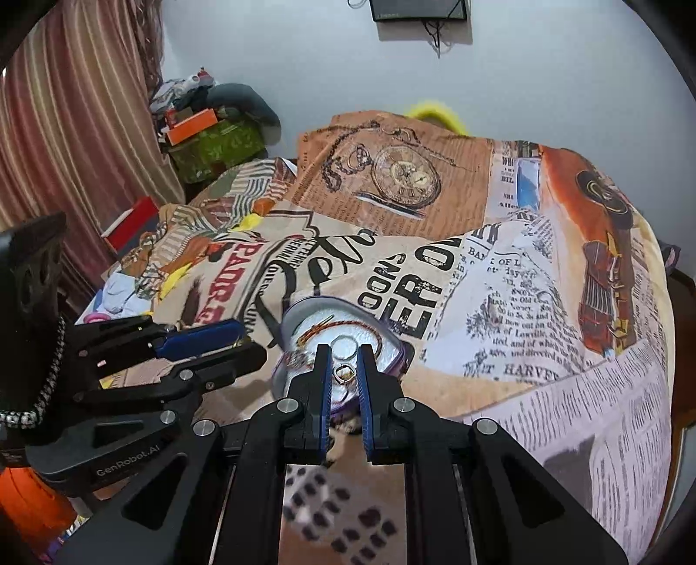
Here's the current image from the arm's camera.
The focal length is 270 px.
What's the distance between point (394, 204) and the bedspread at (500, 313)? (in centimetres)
28.0 cm
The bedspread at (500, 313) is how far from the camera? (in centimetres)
20.5 cm
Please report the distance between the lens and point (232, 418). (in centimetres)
19.7 cm
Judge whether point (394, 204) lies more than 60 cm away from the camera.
No
